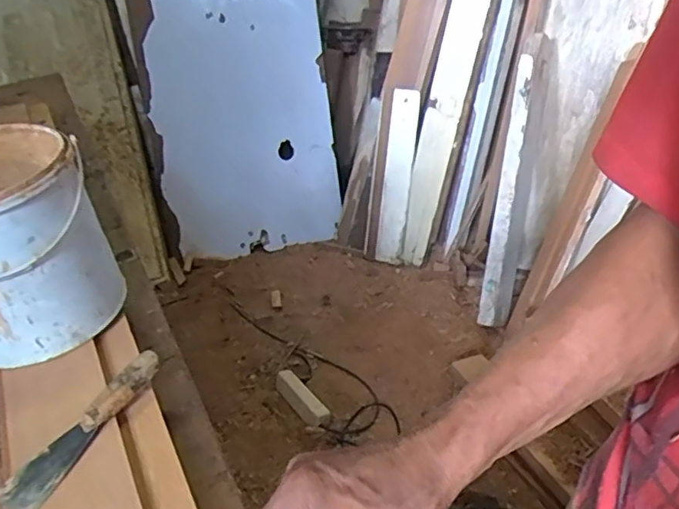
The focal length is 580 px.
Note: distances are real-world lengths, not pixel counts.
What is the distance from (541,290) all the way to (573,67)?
722 millimetres

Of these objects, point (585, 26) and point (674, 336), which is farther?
point (585, 26)

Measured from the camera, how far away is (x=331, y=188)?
91.04 inches

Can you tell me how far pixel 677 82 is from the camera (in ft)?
1.012

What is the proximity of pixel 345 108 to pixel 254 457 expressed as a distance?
1551 millimetres

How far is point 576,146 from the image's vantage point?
171.5 centimetres

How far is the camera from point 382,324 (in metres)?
1.821

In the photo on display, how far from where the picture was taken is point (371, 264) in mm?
2095

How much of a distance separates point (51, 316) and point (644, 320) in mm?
533

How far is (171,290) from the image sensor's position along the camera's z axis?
1968 mm

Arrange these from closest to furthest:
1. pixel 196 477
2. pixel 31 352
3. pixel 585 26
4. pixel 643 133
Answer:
pixel 643 133 → pixel 196 477 → pixel 31 352 → pixel 585 26

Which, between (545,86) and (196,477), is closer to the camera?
(196,477)

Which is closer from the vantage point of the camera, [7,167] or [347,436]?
[7,167]

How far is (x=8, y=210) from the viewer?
0.528 metres

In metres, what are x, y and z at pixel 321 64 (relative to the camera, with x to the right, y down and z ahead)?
(-0.067, -0.752, 2.307)

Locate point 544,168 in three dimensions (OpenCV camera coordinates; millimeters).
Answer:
(664, -279, 1841)

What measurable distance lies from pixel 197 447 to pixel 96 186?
627mm

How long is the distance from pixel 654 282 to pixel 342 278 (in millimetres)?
1695

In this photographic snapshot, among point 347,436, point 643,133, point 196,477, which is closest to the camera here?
point 643,133

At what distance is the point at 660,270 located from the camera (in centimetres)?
34.7

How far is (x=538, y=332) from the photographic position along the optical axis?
360 mm

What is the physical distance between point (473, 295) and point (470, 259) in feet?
0.441

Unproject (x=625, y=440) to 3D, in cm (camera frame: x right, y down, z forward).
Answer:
(21.2, 13.7, 41.9)
